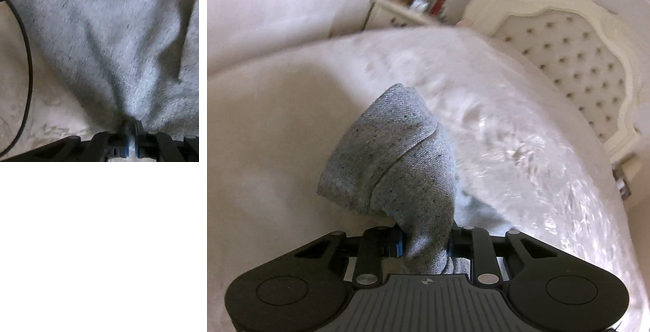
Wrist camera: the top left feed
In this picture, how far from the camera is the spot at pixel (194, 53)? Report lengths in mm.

146 millimeters

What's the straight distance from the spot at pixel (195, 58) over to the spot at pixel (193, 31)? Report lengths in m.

0.030 meters

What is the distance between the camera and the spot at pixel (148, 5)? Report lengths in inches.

7.0 inches

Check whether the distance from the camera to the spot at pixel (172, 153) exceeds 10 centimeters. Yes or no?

no

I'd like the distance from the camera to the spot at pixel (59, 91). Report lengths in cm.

19.5 centimeters

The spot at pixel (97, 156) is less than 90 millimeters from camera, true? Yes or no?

yes

